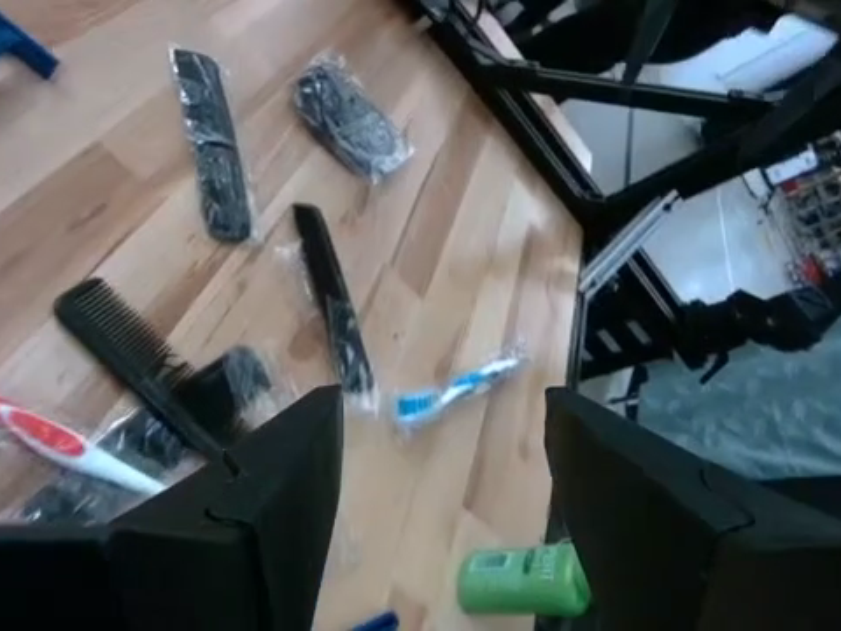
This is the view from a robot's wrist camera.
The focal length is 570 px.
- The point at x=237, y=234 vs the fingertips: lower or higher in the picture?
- higher
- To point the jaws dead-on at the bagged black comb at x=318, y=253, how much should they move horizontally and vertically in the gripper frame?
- 2.3 in to the left / 1.1 in down
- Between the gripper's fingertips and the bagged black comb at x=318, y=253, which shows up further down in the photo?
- the gripper's fingertips
